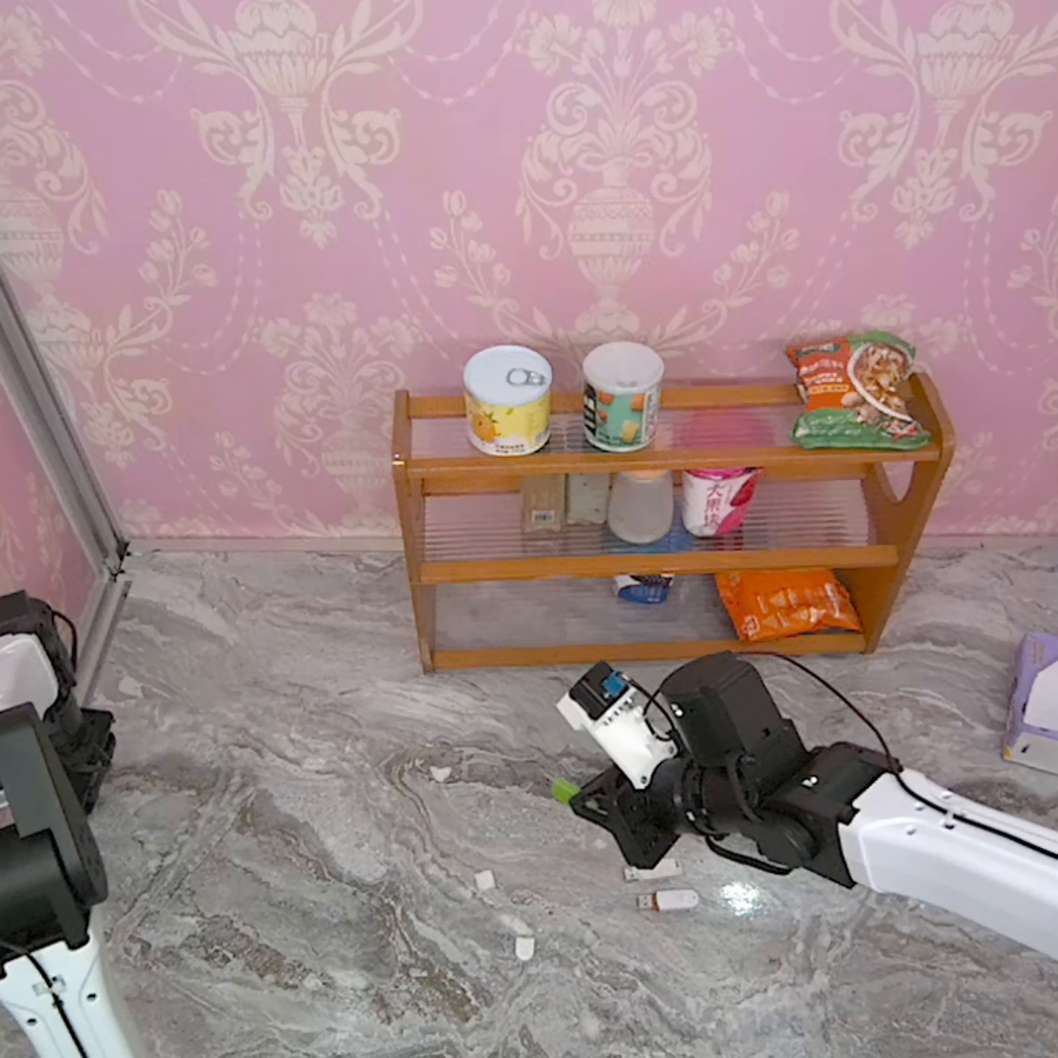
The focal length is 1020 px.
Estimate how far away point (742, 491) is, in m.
0.984
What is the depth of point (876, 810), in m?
0.602
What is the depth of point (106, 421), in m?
1.133
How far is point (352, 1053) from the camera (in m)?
0.861
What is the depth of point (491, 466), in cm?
88.4
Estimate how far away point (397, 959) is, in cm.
91.3
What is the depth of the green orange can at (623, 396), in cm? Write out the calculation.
Edge pixels: (623, 340), (623, 453)
Actual size ≈ 9.6 cm
Size in pixels = 453 - 340 = 113 px
Depth = focal length × actual size / size in pixels = 1020 × 9.6 / 113 = 86.7 cm
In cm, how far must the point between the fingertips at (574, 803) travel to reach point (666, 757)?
11.2
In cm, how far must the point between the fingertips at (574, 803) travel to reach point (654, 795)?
11.6
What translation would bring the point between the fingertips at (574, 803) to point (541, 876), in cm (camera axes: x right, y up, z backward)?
-2.8, -8.5, -10.5
